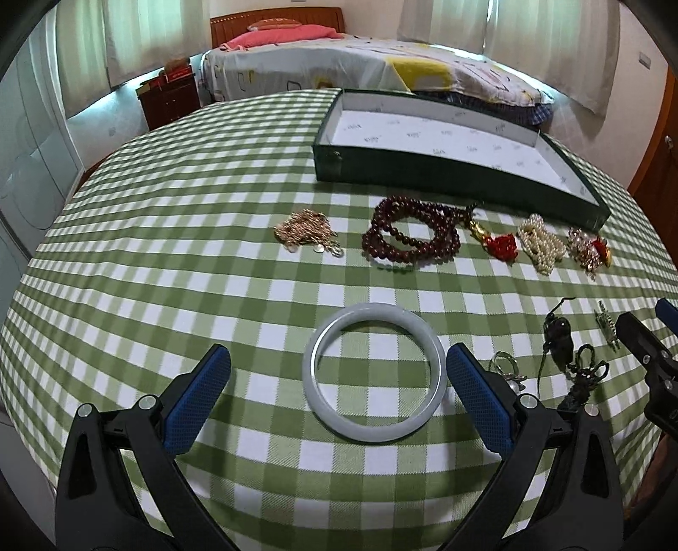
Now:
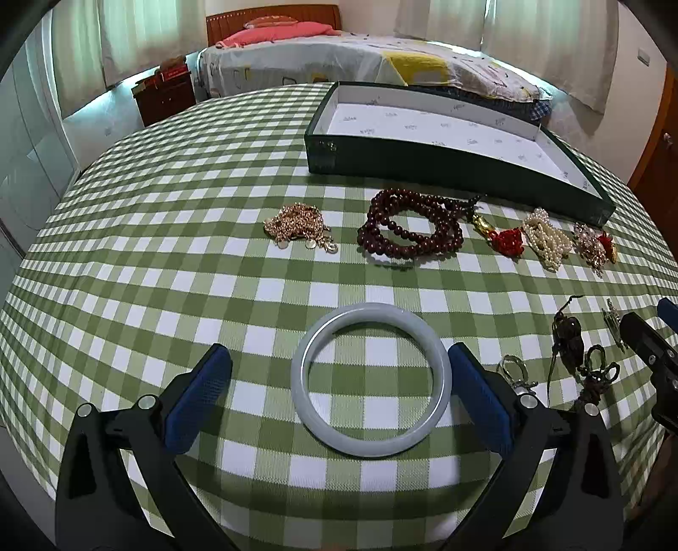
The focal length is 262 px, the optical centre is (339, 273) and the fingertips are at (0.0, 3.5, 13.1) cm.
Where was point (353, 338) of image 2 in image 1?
[357, 334]
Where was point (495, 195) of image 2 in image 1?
[492, 202]
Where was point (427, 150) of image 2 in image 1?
[428, 160]
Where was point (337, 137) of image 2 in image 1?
[343, 147]
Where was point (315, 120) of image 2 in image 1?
[322, 128]
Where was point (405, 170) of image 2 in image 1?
[407, 178]
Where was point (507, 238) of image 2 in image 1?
[502, 243]
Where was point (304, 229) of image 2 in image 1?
[312, 235]
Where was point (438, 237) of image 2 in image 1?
[437, 243]
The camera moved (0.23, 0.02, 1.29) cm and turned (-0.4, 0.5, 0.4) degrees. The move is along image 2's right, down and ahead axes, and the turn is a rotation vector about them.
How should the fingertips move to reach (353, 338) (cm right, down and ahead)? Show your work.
Same point in image 1: (357, 334)
Lens distortion: small
Without the rotation = (357, 334) rotated by (0.4, -0.5, -0.4) degrees = (355, 332)
Shift in y = 332 - 338 = -6 px, too small to triangulate
Estimated depth ≈ 11.9 cm
Right of the camera = (x - centre x) × depth / focal length = (353 - 339) × 11.9 / 262 = 0.6 cm
Down from the camera = (y - centre y) × depth / focal length = (338 - 273) × 11.9 / 262 = 3.0 cm
Offset = (right, down, depth) - fingertips = (0.6, 3.0, 11.9) - (0.0, 3.5, 13.1) = (0.6, -0.5, -1.2) cm
Between the fingers? yes
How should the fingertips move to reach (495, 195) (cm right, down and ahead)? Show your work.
Same point in image 1: (492, 202)
Lens distortion: too large to triangulate
Estimated depth ≈ 18.7 cm
Right of the camera ≈ 13.3 cm
Down from the camera ≈ -6.6 cm
Offset = (right, down, depth) - fingertips = (13.3, -6.6, 18.7) - (0.0, 3.5, 13.1) = (13.3, -10.1, 5.6) cm
Between the fingers? no
